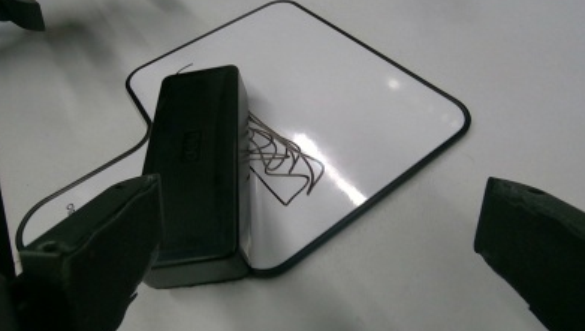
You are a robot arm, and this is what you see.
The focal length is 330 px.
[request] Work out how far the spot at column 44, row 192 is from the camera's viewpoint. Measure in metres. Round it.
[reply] About 0.20 m
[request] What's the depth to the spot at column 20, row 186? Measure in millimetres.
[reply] About 207 mm
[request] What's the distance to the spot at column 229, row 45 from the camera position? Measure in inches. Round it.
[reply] About 10 in
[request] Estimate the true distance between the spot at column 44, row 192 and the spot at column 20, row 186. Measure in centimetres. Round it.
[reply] About 2 cm
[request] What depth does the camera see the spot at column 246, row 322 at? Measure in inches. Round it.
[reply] About 6 in
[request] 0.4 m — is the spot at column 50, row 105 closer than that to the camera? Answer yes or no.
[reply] Yes
